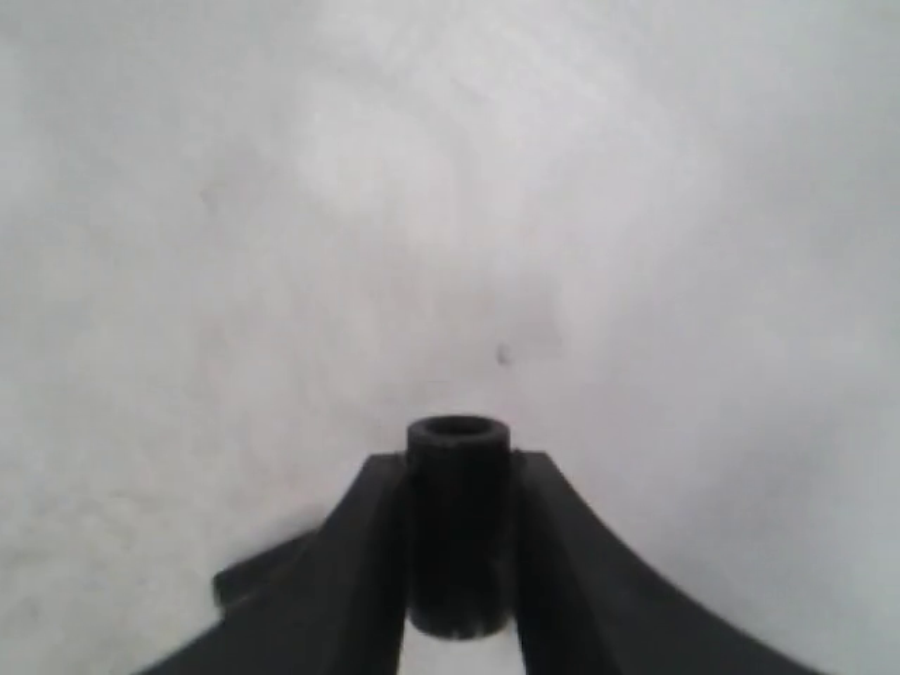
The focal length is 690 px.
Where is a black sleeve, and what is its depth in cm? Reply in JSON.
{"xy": [457, 528], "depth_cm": 10.2}
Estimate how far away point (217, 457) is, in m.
0.196
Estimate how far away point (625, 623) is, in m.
0.068
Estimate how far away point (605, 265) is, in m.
0.230
